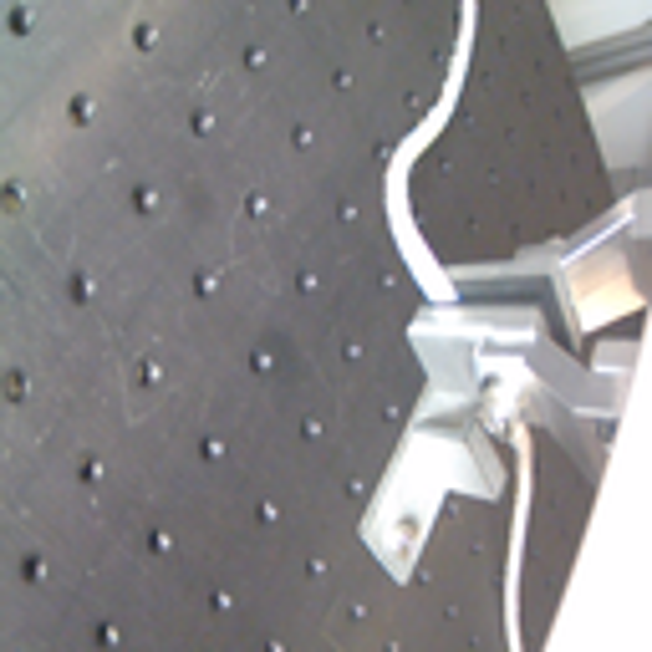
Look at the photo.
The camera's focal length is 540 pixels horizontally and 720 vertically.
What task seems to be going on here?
It isn't certain, but it may involve routing or mounting a white cord at a metal holder.
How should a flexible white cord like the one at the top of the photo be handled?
Gently, without kinking or yanking it.
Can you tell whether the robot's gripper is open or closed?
No, the gripper's jaws can't be clearly made out in this view.
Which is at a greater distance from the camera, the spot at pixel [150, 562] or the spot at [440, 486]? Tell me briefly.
The spot at [440, 486] is the farther one.
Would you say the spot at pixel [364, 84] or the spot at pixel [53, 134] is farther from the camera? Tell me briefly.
The spot at pixel [364, 84] is farther.
